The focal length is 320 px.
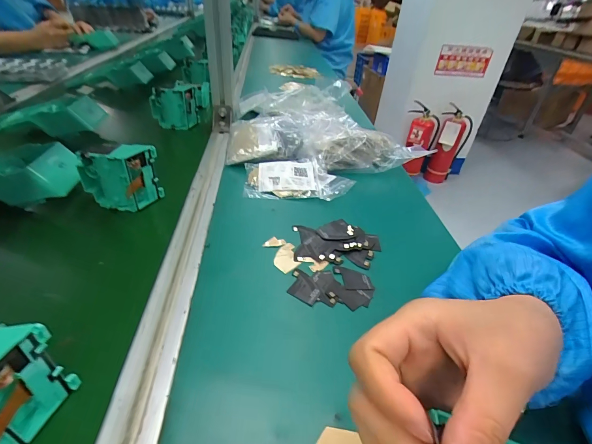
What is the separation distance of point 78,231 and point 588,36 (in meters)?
2.858

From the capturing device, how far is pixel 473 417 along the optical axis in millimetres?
128

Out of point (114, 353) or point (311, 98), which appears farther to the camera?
point (311, 98)

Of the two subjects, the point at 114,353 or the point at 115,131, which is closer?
the point at 114,353

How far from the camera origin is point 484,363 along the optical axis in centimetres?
14.2

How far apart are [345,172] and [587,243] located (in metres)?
0.307

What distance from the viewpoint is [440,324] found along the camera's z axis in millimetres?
151

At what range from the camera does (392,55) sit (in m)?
1.881

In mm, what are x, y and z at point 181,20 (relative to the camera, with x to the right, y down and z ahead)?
(-711, -1259, 1970)

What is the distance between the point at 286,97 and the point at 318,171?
0.272 m

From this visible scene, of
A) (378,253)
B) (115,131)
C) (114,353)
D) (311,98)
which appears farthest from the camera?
(311,98)

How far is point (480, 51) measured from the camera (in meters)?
1.745

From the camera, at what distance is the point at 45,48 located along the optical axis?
0.967m

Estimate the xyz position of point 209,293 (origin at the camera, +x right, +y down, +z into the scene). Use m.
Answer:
(-0.083, 0.068, 0.301)

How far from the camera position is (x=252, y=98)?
0.682 metres

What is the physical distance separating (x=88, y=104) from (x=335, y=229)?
0.481 metres

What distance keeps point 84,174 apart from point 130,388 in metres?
0.263

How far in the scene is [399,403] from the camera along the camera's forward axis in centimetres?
13.3

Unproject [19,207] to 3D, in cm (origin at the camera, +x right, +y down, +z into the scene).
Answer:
(-33.1, -1.7, 37.9)

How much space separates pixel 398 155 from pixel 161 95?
0.431 metres

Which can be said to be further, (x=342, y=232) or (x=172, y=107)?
(x=172, y=107)

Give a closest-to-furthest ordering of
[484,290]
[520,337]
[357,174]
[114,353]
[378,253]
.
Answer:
[520,337] < [484,290] < [378,253] < [114,353] < [357,174]

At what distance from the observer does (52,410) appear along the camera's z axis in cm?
21.2
